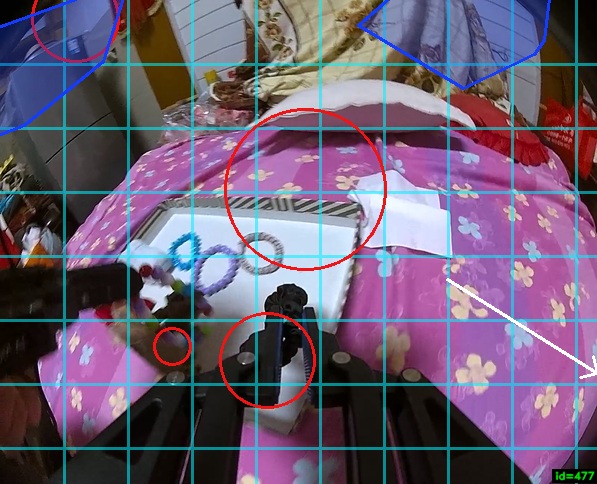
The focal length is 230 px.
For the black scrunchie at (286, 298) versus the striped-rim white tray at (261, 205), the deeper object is the striped-rim white tray.
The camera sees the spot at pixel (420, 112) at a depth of 288 mm.
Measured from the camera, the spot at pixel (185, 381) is 64 mm away.
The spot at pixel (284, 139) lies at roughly 479 mm from the camera.
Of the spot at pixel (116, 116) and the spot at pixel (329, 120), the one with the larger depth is the spot at pixel (116, 116).
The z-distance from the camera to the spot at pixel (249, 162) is 451 mm.
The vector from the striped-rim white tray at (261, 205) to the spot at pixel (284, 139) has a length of 275 mm.
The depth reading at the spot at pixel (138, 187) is 552 mm.
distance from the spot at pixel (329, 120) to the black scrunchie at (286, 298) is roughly 366 mm
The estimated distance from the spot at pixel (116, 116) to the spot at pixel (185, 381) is 1924 mm.
